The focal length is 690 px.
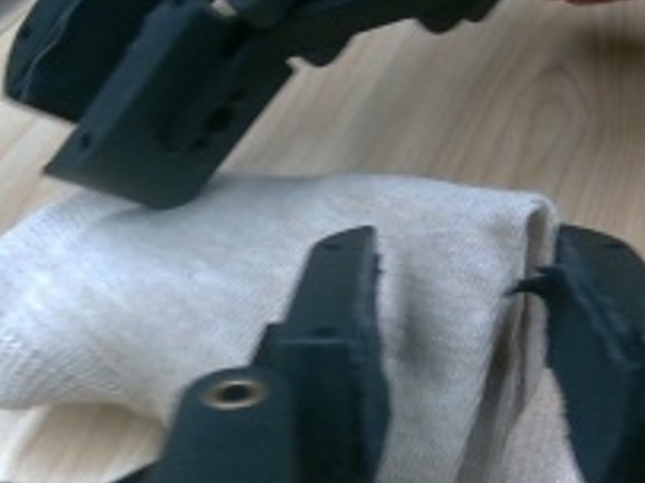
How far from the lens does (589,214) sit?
0.520 feet

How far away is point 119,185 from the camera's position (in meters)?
0.11

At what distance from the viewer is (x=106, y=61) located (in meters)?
0.14

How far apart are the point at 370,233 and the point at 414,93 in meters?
0.10

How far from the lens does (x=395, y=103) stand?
188 millimetres

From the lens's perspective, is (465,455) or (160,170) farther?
(160,170)

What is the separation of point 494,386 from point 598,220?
7.9 centimetres

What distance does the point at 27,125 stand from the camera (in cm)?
19.0

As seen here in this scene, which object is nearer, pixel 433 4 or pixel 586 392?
pixel 586 392

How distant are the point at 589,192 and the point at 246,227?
91 millimetres

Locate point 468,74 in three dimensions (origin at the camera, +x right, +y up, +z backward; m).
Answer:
(0.042, 0.047, -0.194)

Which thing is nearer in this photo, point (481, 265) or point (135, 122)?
point (481, 265)

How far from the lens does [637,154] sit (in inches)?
6.70

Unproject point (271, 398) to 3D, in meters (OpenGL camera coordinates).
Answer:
(-0.005, -0.015, -0.068)

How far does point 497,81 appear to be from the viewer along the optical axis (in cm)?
19.2

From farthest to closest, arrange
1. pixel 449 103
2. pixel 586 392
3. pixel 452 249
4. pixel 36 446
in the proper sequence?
pixel 449 103 > pixel 36 446 > pixel 452 249 > pixel 586 392

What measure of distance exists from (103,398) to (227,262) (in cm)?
3.1

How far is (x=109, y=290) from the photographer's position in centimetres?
11.2

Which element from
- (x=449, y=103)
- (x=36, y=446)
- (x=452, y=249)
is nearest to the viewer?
(x=452, y=249)

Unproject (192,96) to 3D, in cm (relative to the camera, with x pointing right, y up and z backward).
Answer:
(-2.0, 2.3, -11.8)

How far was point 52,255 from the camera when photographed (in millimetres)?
118

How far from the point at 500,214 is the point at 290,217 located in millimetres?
35
